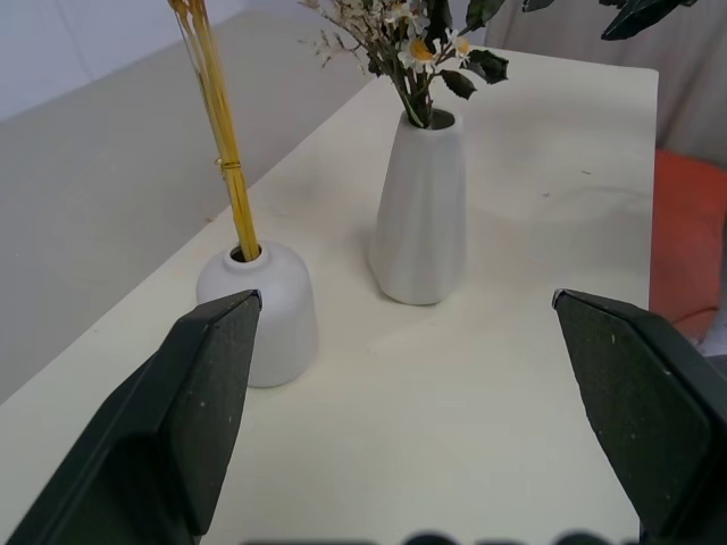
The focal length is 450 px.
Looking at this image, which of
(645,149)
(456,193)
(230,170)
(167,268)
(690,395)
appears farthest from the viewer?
(645,149)

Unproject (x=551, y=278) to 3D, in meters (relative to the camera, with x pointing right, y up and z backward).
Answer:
(0.156, -0.005, -0.371)

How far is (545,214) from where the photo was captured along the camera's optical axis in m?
0.433

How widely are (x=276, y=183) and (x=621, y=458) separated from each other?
441 mm

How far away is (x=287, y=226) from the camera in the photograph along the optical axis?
1.394ft

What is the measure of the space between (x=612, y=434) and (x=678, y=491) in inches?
0.65

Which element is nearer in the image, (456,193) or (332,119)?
(456,193)

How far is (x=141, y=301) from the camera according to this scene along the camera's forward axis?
0.362 meters

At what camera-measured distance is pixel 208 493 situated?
0.235ft

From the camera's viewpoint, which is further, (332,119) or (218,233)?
(332,119)

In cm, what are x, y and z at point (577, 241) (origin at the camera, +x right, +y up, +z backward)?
(19.5, 2.9, -40.5)

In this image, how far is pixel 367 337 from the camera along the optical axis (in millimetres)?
333

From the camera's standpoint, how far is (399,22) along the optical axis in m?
0.221

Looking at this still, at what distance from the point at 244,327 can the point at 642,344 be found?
7.3 centimetres

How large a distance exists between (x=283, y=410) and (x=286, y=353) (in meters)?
0.040

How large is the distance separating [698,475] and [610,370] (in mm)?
23

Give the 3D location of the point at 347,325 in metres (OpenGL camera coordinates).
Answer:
(-0.012, -0.040, -0.341)

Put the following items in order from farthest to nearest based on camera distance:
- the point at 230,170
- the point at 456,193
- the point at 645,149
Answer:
the point at 645,149 > the point at 456,193 > the point at 230,170

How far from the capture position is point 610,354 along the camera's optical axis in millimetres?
81

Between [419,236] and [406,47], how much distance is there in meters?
0.122

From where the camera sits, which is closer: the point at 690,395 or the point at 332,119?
the point at 690,395

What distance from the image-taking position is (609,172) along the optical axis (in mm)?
484

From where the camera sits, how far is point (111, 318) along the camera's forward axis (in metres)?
0.350
